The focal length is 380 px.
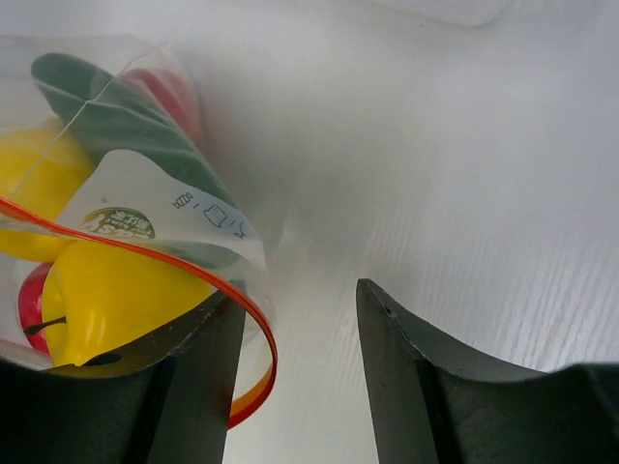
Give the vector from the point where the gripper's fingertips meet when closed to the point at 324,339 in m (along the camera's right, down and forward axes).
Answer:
(0.014, 0.051, 0.109)

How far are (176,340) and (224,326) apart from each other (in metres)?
0.024

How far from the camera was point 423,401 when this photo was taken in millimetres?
67

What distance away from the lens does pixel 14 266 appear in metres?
0.374

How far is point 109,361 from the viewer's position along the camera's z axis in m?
0.073

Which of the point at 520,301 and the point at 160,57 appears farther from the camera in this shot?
the point at 160,57

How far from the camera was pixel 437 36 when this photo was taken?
0.780 feet

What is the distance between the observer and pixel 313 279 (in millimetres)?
263

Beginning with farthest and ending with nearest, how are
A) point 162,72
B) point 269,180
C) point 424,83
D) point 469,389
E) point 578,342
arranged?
point 162,72 → point 269,180 → point 424,83 → point 578,342 → point 469,389

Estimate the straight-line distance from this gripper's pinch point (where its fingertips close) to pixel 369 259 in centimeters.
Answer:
10.9

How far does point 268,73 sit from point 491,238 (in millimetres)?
193

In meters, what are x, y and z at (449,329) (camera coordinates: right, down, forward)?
(0.085, 0.057, 0.230)

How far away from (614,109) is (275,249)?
21.8 cm

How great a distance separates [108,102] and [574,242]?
0.266 m

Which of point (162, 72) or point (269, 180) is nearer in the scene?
point (269, 180)

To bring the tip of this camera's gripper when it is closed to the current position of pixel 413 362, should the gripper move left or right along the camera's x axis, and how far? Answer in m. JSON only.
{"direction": "right", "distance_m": 0.024}

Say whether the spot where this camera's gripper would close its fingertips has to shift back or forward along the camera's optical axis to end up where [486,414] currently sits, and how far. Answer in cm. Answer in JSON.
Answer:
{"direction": "back", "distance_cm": 10.0}

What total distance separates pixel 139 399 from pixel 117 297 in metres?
0.126

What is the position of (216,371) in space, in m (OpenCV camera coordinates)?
(-0.024, 0.036, 0.099)

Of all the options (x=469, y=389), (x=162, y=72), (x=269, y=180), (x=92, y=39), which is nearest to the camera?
(x=469, y=389)

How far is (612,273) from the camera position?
0.202 m

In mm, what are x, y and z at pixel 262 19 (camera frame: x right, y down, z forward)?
(-35, -162, 283)

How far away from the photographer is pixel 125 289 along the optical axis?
6.60 inches

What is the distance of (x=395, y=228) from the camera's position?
0.244 metres

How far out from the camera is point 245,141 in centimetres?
28.5

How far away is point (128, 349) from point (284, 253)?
0.629 ft

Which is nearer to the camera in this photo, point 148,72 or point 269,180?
point 269,180
